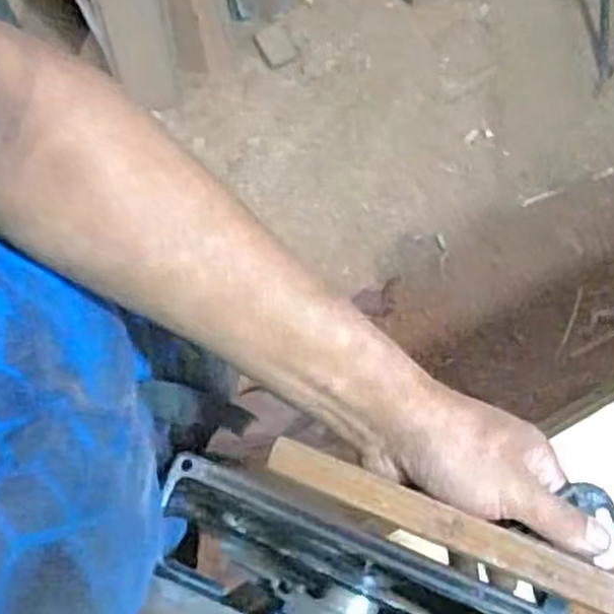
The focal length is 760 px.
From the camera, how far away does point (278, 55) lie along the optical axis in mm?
1414

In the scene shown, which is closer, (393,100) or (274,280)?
(274,280)

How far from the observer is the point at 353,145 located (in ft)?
4.59

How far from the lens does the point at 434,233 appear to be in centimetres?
135.2

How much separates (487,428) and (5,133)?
264mm

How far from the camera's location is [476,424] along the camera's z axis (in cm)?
38.1

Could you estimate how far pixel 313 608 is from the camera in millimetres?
479

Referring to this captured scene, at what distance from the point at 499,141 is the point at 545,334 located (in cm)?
35.5

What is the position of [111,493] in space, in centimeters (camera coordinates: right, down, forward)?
(-8.8, 8.4, 36.0)

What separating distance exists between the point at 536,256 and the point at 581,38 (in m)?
0.42

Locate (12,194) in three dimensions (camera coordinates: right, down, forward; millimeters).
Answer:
(-132, -52, 352)

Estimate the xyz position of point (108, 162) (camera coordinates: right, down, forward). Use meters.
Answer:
(-0.090, -0.067, 0.353)

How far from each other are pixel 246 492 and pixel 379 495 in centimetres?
8.9

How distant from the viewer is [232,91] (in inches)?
55.49

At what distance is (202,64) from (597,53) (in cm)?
72.4

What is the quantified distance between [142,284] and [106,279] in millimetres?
19

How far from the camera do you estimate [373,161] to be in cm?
139.1

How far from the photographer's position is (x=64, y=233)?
36.3 cm

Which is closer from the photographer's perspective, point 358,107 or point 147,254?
point 147,254

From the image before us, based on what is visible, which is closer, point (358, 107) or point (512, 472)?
point (512, 472)

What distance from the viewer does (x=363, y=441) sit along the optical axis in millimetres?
398
